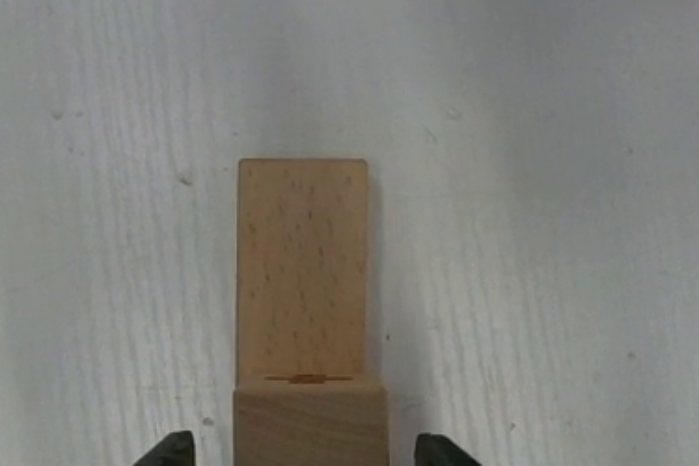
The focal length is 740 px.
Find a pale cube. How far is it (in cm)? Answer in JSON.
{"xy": [310, 459], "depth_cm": 14.1}
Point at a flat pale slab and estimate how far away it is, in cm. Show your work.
Position in the image: (302, 256)
Endpoints: (235, 350), (368, 350)
Span in pixels = 368 − 235 = 133 px
Physical span ≈ 3.0 cm
Distance = focal length × physical span ÷ span in pixels = 740 × 3.0 ÷ 133 = 16.7 cm
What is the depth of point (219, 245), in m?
0.183
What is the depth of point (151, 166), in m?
0.183
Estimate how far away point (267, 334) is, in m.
0.168
